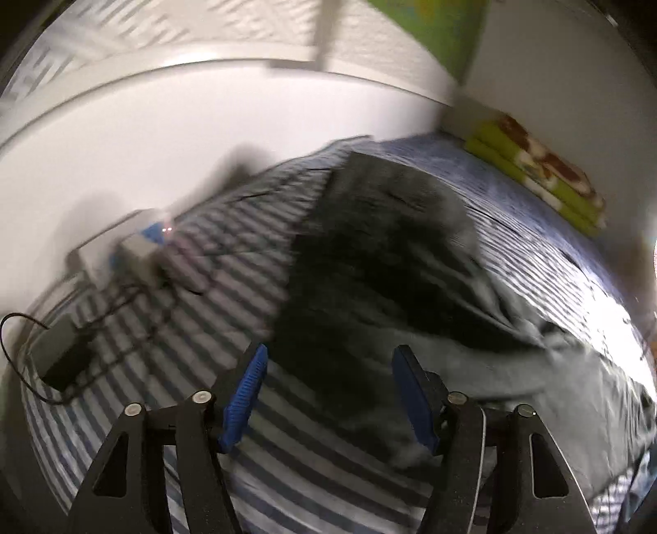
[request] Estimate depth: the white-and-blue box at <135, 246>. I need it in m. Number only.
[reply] 0.207
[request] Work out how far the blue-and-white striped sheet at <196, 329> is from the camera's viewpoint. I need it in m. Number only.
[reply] 0.210
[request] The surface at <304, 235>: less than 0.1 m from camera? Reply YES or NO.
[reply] NO.
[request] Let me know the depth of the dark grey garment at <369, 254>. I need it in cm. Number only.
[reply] 23.7
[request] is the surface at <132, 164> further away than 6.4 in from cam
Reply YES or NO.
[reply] YES.
